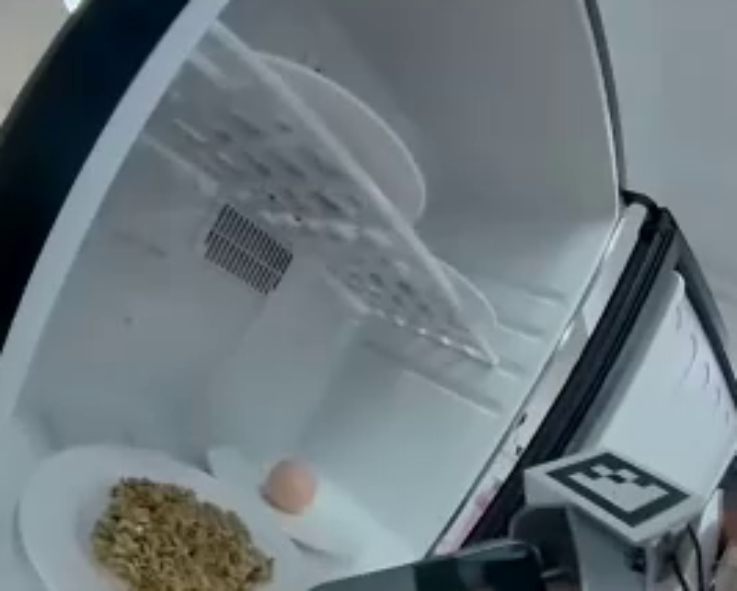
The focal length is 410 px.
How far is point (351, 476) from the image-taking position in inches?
16.35

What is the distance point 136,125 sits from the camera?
0.102 m

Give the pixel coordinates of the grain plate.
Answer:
(169, 548)

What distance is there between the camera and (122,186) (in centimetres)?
28.1

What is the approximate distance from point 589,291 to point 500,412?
0.144m

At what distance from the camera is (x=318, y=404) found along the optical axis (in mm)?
474

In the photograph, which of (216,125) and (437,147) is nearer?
(216,125)

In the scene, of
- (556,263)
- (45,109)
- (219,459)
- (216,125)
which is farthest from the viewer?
(556,263)

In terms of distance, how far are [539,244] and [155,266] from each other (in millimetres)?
360

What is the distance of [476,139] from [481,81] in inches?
2.97

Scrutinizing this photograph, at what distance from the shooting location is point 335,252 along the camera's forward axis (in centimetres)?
35.0

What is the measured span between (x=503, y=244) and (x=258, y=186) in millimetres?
275

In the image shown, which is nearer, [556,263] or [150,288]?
[150,288]

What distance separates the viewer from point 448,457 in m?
0.379

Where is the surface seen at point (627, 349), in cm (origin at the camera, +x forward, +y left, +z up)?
(37.4, -24.1, -3.5)

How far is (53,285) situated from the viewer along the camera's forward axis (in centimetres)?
9.3

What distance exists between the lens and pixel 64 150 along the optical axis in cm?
8.8

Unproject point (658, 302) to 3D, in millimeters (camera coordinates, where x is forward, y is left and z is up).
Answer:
(390, -279, 10)
